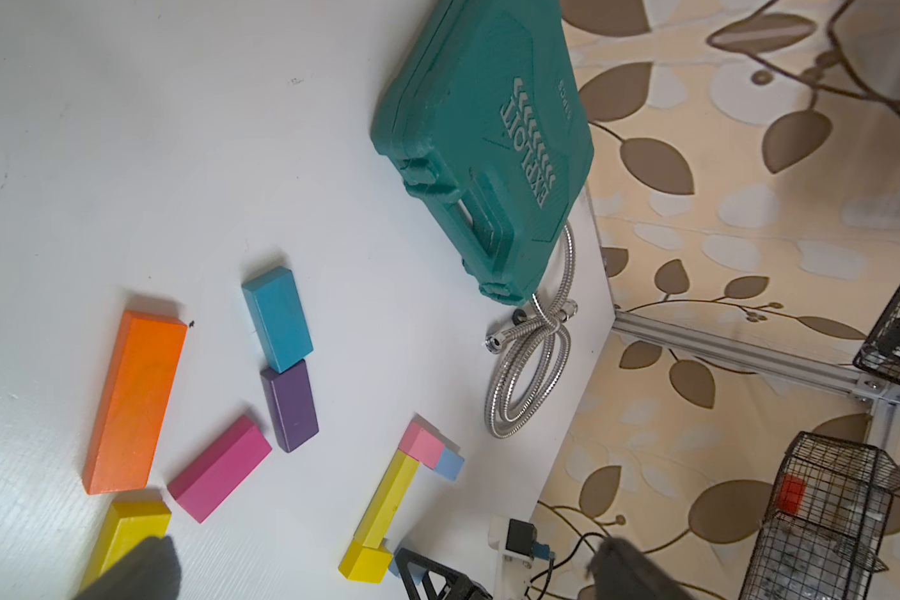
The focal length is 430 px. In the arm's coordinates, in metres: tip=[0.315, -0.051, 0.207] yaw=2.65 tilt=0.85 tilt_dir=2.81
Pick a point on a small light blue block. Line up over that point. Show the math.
Small light blue block: pixel (270, 293)
Where the gripper would land: (103, 333)
Offset right in the picture ≈ 0.088 m
Offset up in the picture ≈ 0.003 m
Picture right, in the arm's axes = (cos(yaw), sin(yaw)) = (cos(2.65), sin(2.65)) = (-0.882, 0.472)
Picture up, in the arm's axes = (-sin(yaw), cos(yaw)) = (-0.472, -0.882)
Move = offset right · picture right + offset up · picture up = 0.088 · (-0.882, 0.472) + 0.003 · (-0.472, -0.882) = (-0.079, 0.039) m
Goal = tip + move = (0.315, -0.051) + (-0.079, 0.039) = (0.236, -0.012) m
Length of the move = √((-0.079)² + 0.039²) = 0.088 m
Already lined up (within 0.02 m)? 0.088 ≥ 0.02, so no
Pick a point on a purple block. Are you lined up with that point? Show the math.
Purple block: pixel (287, 386)
Where the gripper would land: (103, 333)
Offset right in the picture ≈ 0.096 m
Offset up in the picture ≈ -0.062 m
Picture right, in the arm's axes = (cos(yaw), sin(yaw)) = (cos(2.65), sin(2.65)) = (-0.882, 0.472)
Picture up, in the arm's axes = (-sin(yaw), cos(yaw)) = (-0.472, -0.882)
Move = offset right · picture right + offset up · picture up = 0.096 · (-0.882, 0.472) + (-0.062) · (-0.472, -0.882) = (-0.055, 0.100) m
Goal = tip + move = (0.315, -0.051) + (-0.055, 0.100) = (0.260, 0.049) m
Length of the move = √((-0.055)² + 0.100²) = 0.114 m
Lined up (within 0.02 m)? 0.114 ≥ 0.02, so no
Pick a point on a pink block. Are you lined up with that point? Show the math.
Pink block: pixel (215, 474)
Where the gripper would land: (103, 333)
Offset right in the picture ≈ 0.039 m
Offset up in the picture ≈ -0.097 m
Picture right, in the arm's axes = (cos(yaw), sin(yaw)) = (cos(2.65), sin(2.65)) = (-0.882, 0.472)
Picture up, in the arm's axes = (-sin(yaw), cos(yaw)) = (-0.472, -0.882)
Move = offset right · picture right + offset up · picture up = 0.039 · (-0.882, 0.472) + (-0.097) · (-0.472, -0.882) = (0.011, 0.104) m
Goal = tip + move = (0.315, -0.051) + (0.011, 0.104) = (0.326, 0.053) m
Length of the move = √(0.011² + 0.104²) = 0.105 m
Lined up (within 0.02 m)? 0.105 ≥ 0.02, so no
